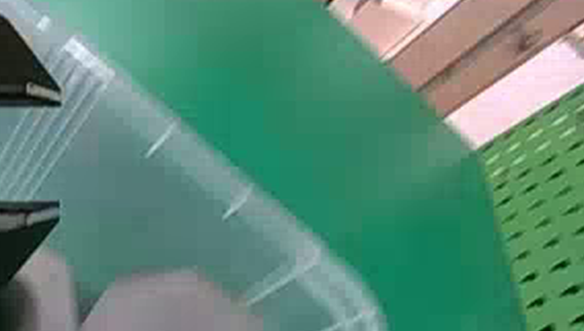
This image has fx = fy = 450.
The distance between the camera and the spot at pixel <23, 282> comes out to 197 mm.
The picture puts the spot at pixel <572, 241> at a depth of 754 mm.
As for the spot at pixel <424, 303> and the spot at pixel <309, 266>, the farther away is the spot at pixel <424, 303>.
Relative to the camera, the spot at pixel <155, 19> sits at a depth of 521 mm.
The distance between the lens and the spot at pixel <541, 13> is 1506 mm.
